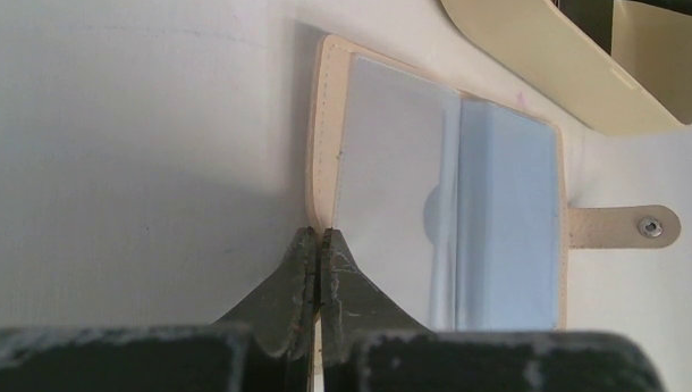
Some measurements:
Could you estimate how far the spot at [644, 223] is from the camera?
22.4 centimeters

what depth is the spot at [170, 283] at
12.6 centimeters

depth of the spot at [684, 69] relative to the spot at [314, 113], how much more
12.5 centimeters

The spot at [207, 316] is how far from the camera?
13.2 centimeters

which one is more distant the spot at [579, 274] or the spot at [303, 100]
the spot at [579, 274]

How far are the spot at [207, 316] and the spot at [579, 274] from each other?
20.7 centimeters

